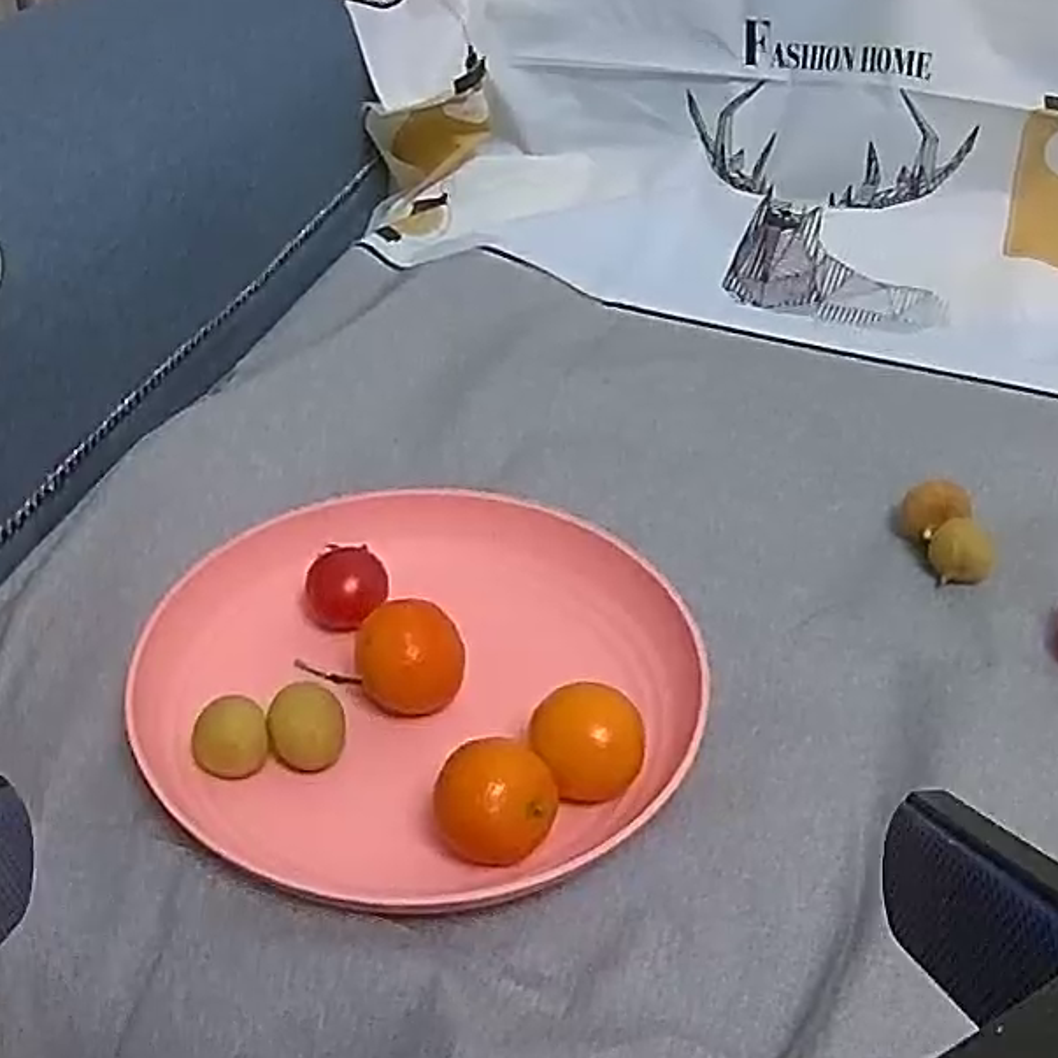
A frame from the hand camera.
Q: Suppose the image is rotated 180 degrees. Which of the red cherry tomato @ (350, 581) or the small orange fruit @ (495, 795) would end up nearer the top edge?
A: The small orange fruit
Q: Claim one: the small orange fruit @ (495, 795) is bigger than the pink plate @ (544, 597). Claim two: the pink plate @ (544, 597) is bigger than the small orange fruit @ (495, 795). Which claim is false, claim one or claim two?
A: Claim one
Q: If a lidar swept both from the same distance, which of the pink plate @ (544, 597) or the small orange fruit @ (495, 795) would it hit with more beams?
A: The pink plate
